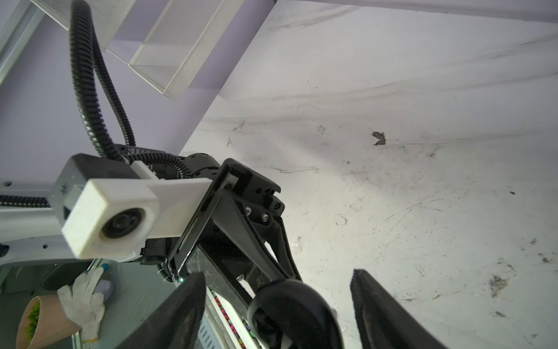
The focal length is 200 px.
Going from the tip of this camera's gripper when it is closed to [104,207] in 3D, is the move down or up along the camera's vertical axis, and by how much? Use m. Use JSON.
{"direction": "up", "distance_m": 0.034}

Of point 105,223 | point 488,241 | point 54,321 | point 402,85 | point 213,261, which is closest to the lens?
point 105,223

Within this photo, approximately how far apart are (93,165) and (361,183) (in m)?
0.38

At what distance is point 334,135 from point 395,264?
0.25m

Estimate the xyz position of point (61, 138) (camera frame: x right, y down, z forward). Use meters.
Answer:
(-0.538, -0.071, 0.490)

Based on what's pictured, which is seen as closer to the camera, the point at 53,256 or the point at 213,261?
the point at 213,261

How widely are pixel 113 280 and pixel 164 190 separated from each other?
774mm

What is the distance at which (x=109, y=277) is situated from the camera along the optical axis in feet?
2.17

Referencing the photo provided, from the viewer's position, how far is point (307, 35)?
0.56m

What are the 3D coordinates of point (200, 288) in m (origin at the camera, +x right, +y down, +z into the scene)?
(-0.035, 0.053, 0.093)

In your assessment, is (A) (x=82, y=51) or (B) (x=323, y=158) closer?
(A) (x=82, y=51)

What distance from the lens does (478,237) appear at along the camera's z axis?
28.4 cm

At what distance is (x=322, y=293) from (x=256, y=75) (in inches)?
22.18

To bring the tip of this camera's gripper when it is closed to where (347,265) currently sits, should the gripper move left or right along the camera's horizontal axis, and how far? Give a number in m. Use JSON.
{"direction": "right", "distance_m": 0.130}

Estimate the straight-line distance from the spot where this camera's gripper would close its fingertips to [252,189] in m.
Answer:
0.08

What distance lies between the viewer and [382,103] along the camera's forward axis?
0.40m

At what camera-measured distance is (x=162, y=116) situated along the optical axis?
2.047 ft

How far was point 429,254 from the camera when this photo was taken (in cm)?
30.3

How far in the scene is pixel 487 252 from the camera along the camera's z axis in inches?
10.85

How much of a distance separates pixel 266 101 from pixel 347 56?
230 millimetres

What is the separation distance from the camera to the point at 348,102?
439 millimetres

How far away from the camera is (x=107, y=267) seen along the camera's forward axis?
2.216 ft

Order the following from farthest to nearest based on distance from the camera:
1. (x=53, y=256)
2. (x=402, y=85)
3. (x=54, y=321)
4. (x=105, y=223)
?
1. (x=54, y=321)
2. (x=402, y=85)
3. (x=53, y=256)
4. (x=105, y=223)

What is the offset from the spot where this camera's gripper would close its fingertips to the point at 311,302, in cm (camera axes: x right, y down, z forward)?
(1.7, 0.4, -0.9)

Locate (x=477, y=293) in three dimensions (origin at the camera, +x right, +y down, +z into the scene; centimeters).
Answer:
(27.8, 16.0, 26.9)

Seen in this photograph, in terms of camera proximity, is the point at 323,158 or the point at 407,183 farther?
the point at 323,158

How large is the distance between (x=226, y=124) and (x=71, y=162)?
526 mm
